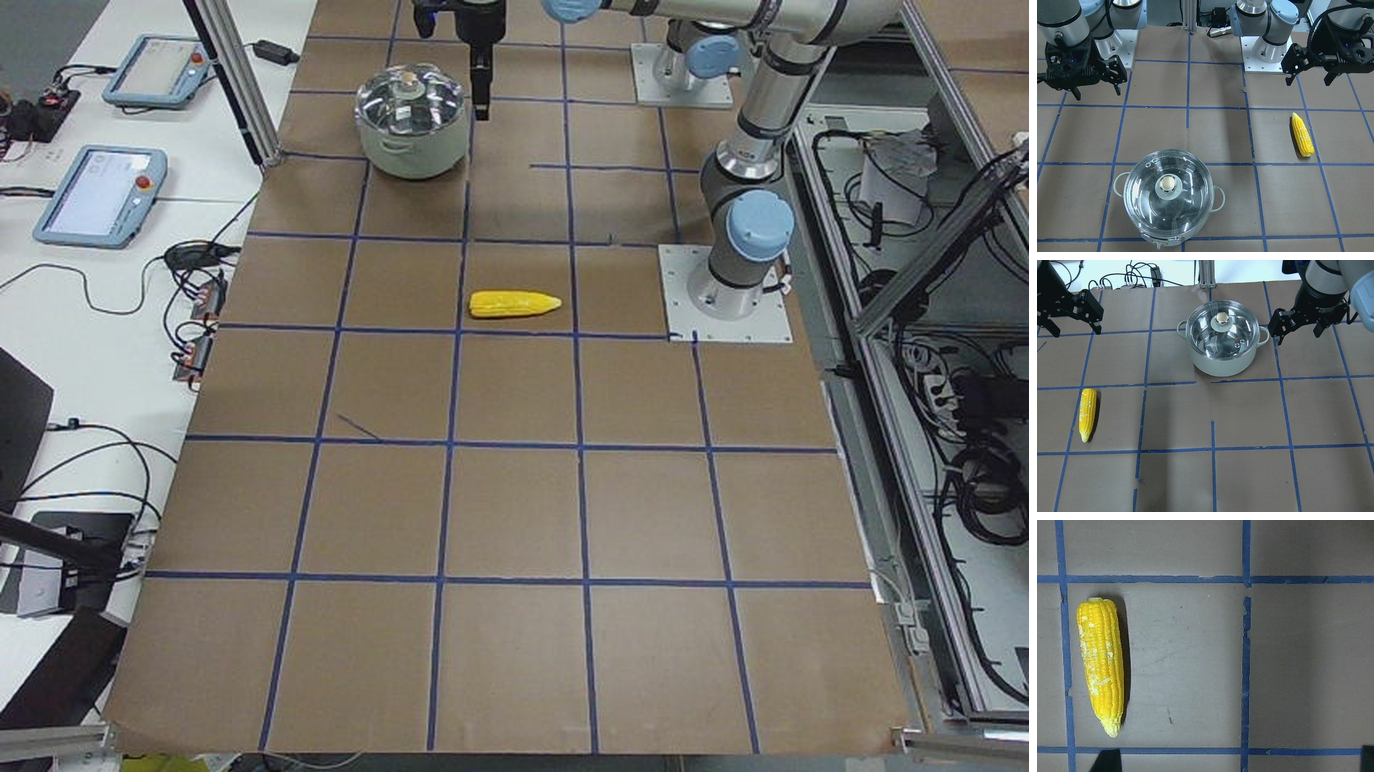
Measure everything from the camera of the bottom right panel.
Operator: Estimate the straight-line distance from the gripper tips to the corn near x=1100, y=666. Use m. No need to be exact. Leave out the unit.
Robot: 0.35
